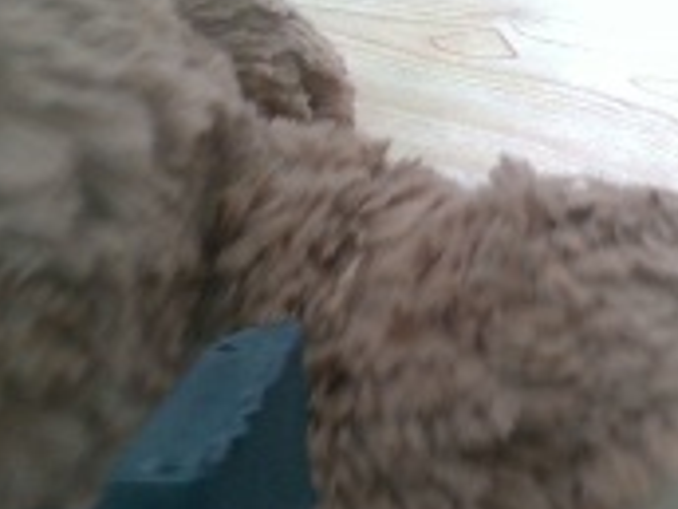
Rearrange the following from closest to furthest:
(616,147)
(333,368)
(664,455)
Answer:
1. (664,455)
2. (333,368)
3. (616,147)

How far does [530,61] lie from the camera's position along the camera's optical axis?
0.824ft

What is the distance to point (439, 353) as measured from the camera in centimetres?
12.3

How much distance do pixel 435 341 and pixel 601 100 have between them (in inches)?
5.19

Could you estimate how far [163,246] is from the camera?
130mm

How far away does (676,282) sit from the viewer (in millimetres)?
115

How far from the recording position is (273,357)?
0.302ft

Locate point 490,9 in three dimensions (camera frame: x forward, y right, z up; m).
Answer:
(0.275, 0.049, 0.077)

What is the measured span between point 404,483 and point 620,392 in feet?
0.124

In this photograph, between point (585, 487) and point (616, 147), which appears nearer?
point (585, 487)

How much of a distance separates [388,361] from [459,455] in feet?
0.058

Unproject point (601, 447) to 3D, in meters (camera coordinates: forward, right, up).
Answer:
(0.109, 0.035, -0.026)

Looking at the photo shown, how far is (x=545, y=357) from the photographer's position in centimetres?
11.2

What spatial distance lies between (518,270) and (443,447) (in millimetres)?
28

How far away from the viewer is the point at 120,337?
0.395 feet

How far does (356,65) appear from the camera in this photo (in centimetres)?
27.7

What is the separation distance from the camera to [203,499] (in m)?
0.069

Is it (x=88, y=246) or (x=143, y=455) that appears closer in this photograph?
(x=143, y=455)

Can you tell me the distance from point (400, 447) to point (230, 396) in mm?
48

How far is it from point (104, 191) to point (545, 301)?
0.060 meters

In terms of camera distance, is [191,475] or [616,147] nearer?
[191,475]

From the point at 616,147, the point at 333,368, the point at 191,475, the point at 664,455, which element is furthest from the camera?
the point at 616,147

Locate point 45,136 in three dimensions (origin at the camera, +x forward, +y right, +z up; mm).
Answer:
(112, -35, 14)
